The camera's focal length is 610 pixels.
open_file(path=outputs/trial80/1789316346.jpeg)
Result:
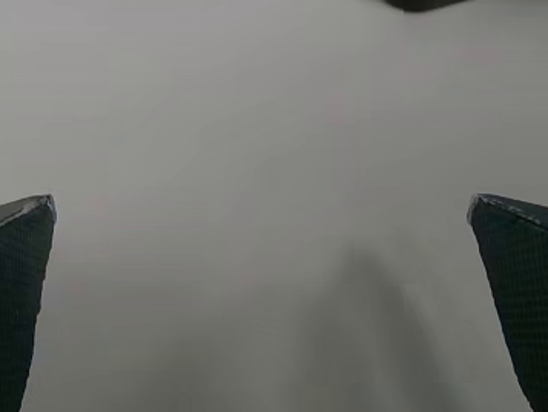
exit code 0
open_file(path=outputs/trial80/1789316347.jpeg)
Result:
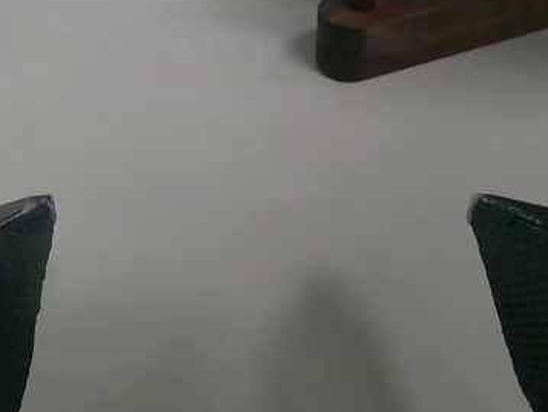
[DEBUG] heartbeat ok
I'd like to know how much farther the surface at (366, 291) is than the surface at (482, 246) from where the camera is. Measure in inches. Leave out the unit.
1.3

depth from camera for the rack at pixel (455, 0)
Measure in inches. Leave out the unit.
7.8

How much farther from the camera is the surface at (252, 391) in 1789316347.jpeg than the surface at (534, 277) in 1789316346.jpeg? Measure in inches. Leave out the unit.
1.2

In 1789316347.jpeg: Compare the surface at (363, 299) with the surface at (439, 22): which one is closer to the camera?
surface at (363, 299)

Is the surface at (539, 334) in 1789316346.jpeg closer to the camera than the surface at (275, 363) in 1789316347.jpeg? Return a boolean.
true

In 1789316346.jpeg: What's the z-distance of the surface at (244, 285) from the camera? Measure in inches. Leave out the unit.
4.8

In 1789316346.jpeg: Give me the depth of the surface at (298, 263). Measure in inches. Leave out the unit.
4.9

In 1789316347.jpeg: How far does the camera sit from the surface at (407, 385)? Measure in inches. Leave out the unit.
4.8

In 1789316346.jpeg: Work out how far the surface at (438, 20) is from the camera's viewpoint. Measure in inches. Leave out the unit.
7.5

